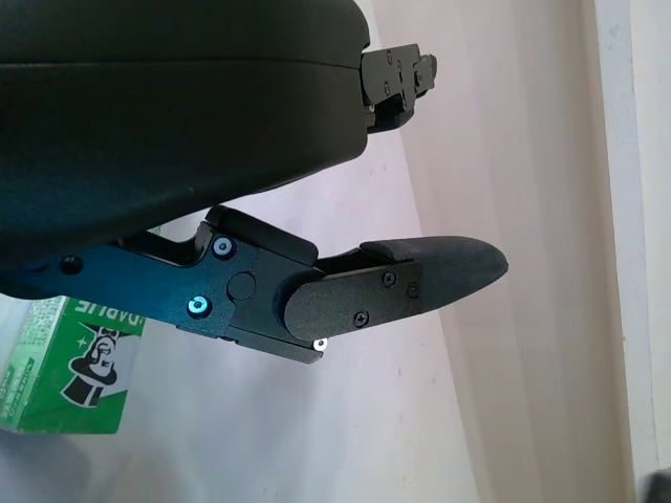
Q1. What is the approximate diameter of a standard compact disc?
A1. About 12 centimetres

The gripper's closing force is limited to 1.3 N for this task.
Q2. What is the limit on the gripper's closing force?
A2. 1.3 N

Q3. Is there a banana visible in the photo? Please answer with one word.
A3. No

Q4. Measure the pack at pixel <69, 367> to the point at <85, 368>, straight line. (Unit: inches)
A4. 0.2 in

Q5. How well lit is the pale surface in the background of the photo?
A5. The pale surface is brightly lit, with some soft shadow towards the bottom.

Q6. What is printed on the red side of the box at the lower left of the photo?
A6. The box is green rather than red, and its side shows a figure wearing a top hat.

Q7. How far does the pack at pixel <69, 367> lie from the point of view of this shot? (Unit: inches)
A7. 5.3 in

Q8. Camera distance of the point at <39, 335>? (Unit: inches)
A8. 5.4 in

